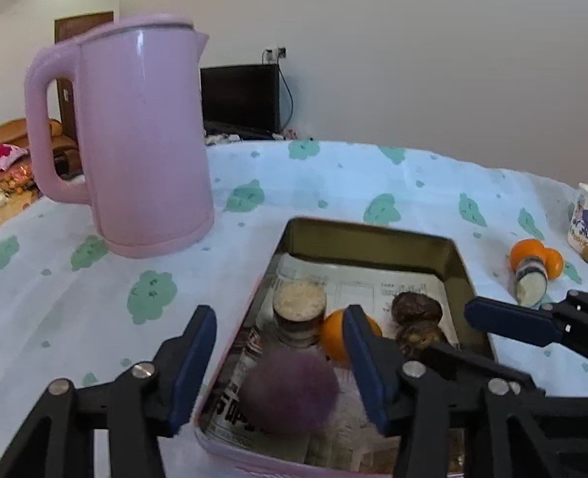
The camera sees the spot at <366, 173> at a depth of 15.6 in.
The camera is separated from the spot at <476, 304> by 5.4 in.
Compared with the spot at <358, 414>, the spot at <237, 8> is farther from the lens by 58.6 in.
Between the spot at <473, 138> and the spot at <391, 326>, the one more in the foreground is the spot at <391, 326>.
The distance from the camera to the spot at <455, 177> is 15.7 in.
